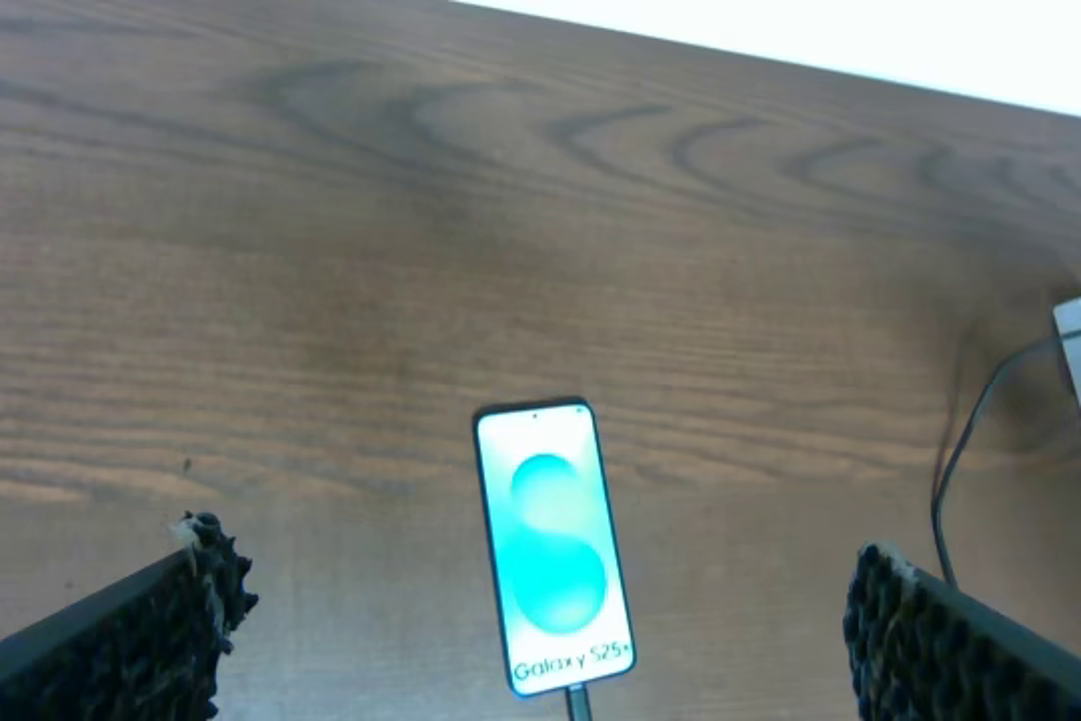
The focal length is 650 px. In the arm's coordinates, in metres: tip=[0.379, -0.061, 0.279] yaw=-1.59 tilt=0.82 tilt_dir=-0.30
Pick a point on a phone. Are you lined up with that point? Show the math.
Phone: at (547, 501)
Where the gripper would land, going straight down: (396, 581)
Gap right in the picture ~ 0.082 m
Gap up in the picture ~ 0.046 m
Picture right, in the arm's axes = (cos(yaw), sin(yaw)) = (cos(-1.59), sin(-1.59)) = (-0.019, -1.000)
Picture up, in the arm's axes = (-sin(yaw), cos(yaw)) = (1.000, -0.019)
Move = gap right * picture right + gap up * picture up = 0.082 * (-0.019, -1.000) + 0.046 * (1.000, -0.019) = (0.044, -0.083) m
Goal = tip + move = (0.379, -0.061) + (0.044, -0.083) = (0.423, -0.144) m
Length of the move = sqrt(0.044**2 + (-0.083)**2) = 0.094 m
Lined up (within 0.02 m)? 0.094 >= 0.02, so no
